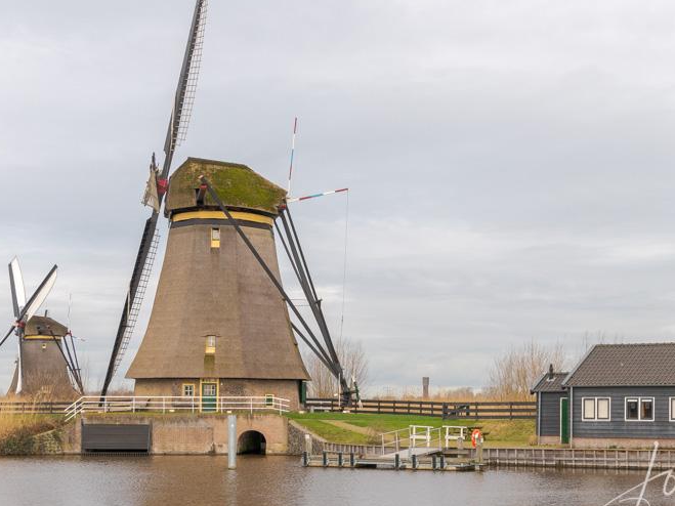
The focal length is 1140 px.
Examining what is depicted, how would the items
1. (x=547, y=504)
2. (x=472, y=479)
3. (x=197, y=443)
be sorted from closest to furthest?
1. (x=547, y=504)
2. (x=472, y=479)
3. (x=197, y=443)

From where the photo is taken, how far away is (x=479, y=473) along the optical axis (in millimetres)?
39370

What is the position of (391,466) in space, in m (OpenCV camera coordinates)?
(1.98, 7.79, 41.43)

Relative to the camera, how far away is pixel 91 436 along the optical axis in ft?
165

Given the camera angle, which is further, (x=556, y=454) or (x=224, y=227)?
(x=224, y=227)

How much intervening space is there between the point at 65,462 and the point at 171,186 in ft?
47.1

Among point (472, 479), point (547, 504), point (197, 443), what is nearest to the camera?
point (547, 504)

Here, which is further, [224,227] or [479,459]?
[224,227]

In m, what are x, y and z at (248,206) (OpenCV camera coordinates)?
(-4.15, -2.16, 52.94)

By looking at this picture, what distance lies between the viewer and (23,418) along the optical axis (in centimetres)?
5141

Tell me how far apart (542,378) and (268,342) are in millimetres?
12748

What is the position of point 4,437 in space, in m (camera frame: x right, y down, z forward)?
(-14.78, 8.21, 50.30)

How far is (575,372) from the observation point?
4562cm

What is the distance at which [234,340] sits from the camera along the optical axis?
51.0m

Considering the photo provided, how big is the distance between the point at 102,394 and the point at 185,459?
8402 mm

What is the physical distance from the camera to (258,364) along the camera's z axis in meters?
51.3

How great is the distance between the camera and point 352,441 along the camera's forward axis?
47.2 meters

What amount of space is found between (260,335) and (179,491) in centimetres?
1938

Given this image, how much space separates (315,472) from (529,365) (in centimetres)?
3926

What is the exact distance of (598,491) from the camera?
3228cm

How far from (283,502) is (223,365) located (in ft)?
69.4

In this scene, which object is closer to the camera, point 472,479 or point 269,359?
point 472,479

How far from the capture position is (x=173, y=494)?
106 feet
